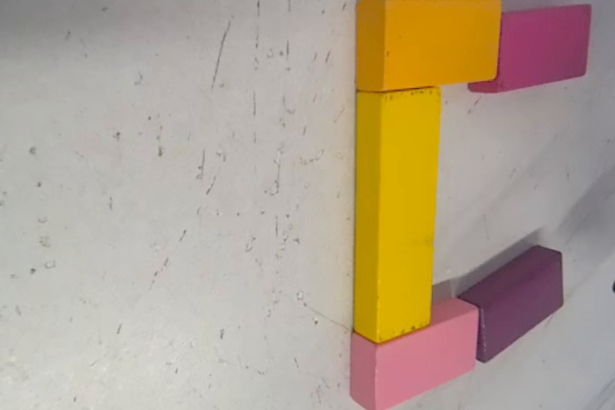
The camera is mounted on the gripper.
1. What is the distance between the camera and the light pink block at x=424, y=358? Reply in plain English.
The z-distance from the camera to the light pink block at x=424, y=358 is 24.8 centimeters.
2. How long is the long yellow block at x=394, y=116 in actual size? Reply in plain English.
The longest side of the long yellow block at x=394, y=116 is approximately 8.9 centimeters.
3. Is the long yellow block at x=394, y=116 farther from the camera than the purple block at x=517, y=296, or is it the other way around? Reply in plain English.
In terms of distance to the camera, between the long yellow block at x=394, y=116 and the purple block at x=517, y=296 the larger belongs to the purple block.
